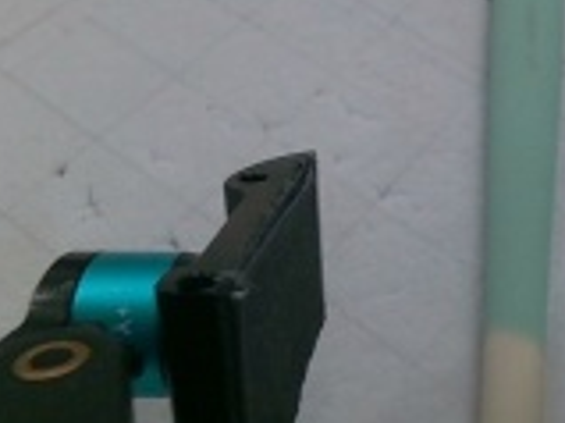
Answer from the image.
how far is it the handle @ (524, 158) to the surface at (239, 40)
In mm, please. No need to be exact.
63
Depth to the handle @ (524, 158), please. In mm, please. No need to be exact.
134
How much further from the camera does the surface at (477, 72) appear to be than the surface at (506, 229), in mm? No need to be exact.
25
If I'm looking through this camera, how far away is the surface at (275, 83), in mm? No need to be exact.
153
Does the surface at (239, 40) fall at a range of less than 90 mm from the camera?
No.
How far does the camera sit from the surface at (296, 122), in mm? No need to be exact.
148
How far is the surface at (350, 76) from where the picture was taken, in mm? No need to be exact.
153
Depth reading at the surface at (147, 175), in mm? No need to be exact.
144
